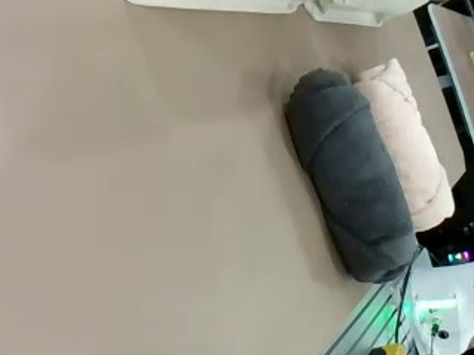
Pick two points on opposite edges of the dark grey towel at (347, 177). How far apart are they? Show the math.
Actual size ≈ 7.5 cm
Opposite edges: (316, 190), (389, 160)
Size in the image = √((389 - 316)² + (190 - 160)²) = 79 px
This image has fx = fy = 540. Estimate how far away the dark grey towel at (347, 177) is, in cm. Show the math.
Depth = focal length · actual size / size in the image = 540 · 7.5 / 79 = 51.3 cm
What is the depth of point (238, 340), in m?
0.373
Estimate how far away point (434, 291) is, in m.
1.034
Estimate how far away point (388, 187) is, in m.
0.503
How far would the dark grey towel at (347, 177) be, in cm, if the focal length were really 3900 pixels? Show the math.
Depth = focal length · actual size / size in the image = 3900 · 7.5 / 79 = 370.3 cm
